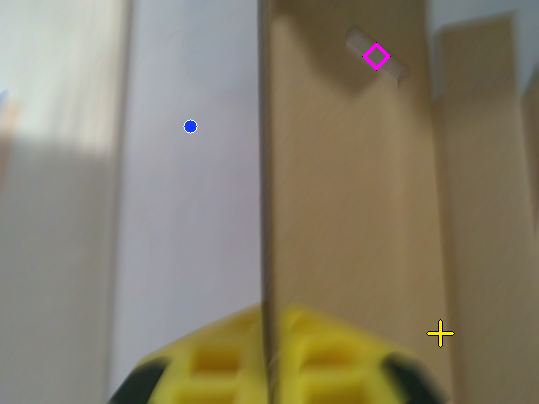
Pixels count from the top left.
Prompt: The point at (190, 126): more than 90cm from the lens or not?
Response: no

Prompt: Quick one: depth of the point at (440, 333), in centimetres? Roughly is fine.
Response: roughly 20cm

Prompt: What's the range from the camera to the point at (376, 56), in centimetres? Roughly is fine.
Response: roughly 18cm

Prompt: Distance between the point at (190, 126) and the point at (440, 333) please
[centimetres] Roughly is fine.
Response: roughly 31cm

